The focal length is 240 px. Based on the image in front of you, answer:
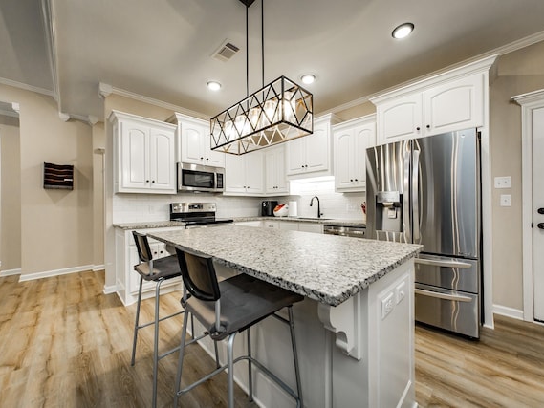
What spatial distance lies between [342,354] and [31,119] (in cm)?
518

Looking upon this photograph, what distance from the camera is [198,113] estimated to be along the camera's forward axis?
401cm

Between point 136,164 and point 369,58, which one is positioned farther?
point 136,164

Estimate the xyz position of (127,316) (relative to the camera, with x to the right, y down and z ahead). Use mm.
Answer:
(-1493, 1173, 2535)

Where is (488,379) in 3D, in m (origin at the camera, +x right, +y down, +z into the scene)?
(1.41, 1.14, 1.48)

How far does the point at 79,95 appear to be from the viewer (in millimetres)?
3413

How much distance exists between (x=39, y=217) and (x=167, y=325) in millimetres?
3252

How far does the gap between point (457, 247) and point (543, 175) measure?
1.14 meters

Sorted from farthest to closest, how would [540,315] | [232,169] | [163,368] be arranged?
1. [232,169]
2. [540,315]
3. [163,368]

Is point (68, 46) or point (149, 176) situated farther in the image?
point (149, 176)

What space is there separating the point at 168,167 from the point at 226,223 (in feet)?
3.67

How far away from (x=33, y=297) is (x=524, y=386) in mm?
4833

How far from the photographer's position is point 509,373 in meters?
1.53

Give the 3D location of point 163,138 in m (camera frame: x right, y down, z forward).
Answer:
(-1.47, -0.91, 3.33)

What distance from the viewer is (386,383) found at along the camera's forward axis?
0.97 meters

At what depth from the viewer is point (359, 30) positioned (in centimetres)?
212

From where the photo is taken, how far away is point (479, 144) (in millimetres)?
2042

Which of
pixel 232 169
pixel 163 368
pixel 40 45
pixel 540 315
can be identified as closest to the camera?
pixel 163 368

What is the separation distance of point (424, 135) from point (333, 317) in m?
2.33

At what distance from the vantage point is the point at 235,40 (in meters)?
2.29

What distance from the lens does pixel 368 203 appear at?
2.53m

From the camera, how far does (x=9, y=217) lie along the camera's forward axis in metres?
3.97
